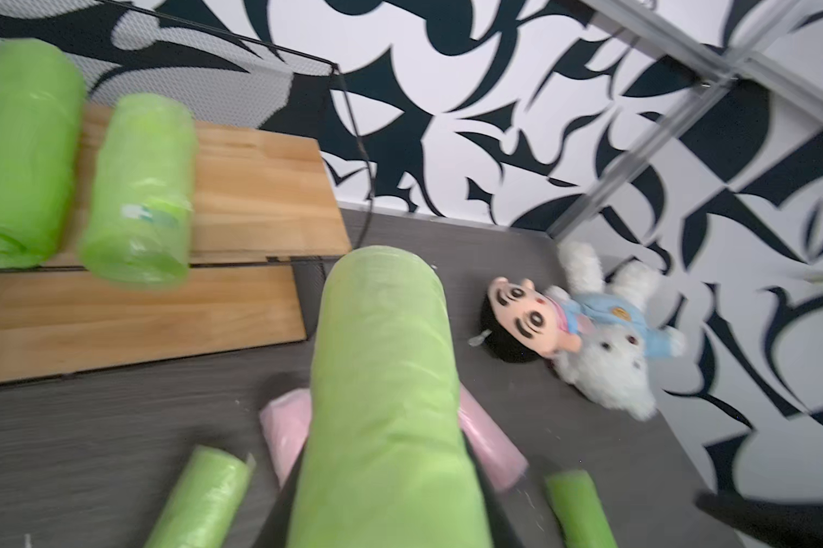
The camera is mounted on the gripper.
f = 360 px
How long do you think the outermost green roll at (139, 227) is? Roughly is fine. Around 14 cm long.
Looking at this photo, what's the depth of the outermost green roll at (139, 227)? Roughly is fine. It's roughly 22 cm from the lens.
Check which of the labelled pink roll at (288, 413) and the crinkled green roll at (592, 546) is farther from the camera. The more distant is the crinkled green roll.
